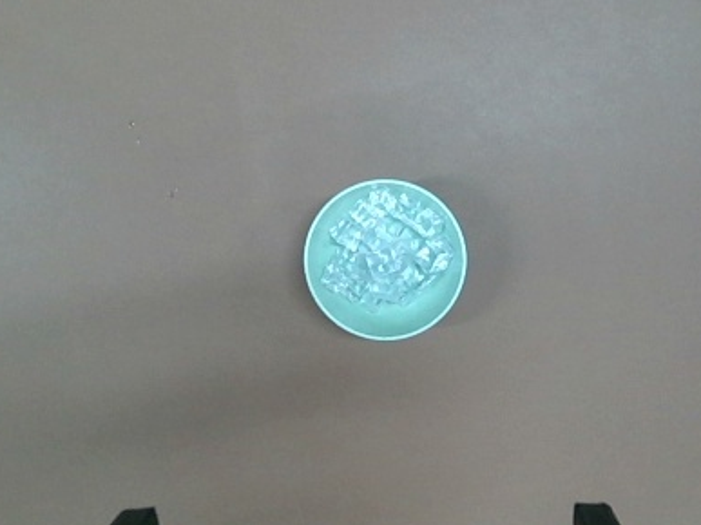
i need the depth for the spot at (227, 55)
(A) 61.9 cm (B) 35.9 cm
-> A
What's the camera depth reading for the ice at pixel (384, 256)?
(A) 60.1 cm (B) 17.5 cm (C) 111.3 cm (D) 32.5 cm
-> A
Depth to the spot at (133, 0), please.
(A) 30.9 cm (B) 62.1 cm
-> B
